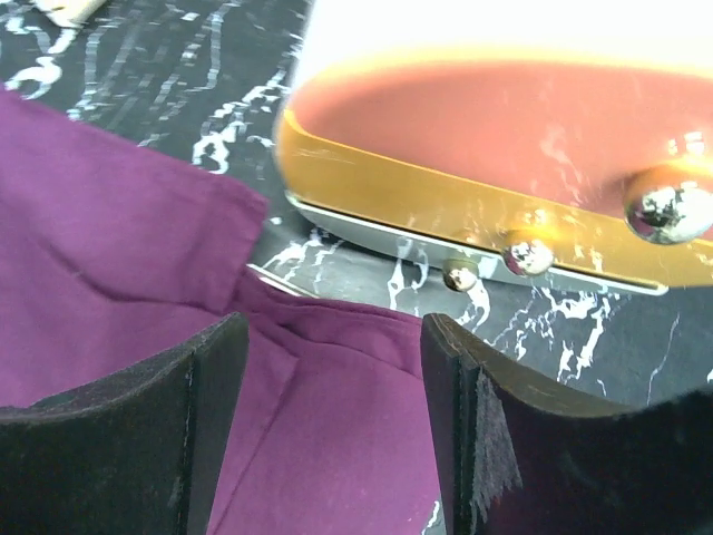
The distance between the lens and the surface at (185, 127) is thirty-one centimetres.
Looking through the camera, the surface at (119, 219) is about twenty centimetres away.
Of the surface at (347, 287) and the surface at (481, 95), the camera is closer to the surface at (481, 95).
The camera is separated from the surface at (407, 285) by thirty-two centimetres.
